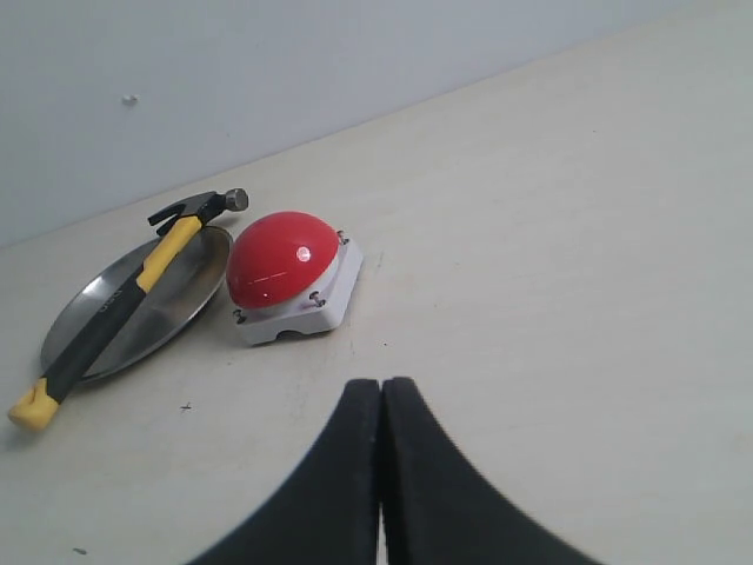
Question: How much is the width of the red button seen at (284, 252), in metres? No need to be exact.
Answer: 0.09

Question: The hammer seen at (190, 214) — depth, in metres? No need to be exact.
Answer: 0.58

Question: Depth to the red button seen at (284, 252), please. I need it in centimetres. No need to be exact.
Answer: 41

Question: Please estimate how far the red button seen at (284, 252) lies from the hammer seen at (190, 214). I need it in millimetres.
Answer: 209

